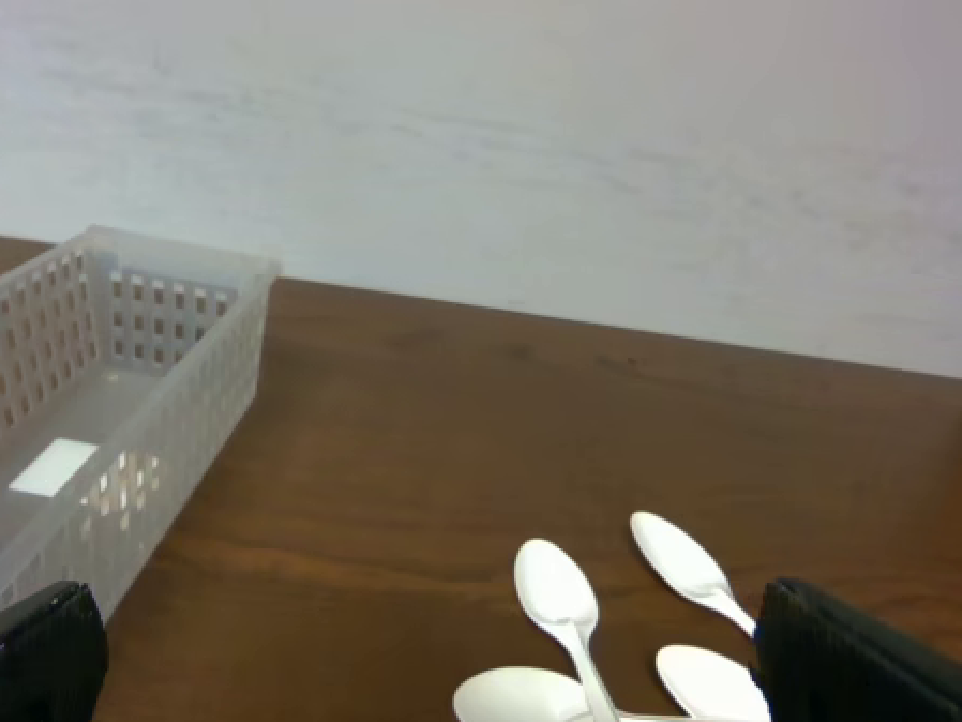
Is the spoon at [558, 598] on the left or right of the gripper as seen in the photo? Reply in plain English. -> Right, that's it.
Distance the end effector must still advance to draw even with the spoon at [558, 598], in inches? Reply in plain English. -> Something like 7.6 in.
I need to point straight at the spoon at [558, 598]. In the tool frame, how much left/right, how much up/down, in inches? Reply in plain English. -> The gripper should go 2.7 in right and 6.5 in down.
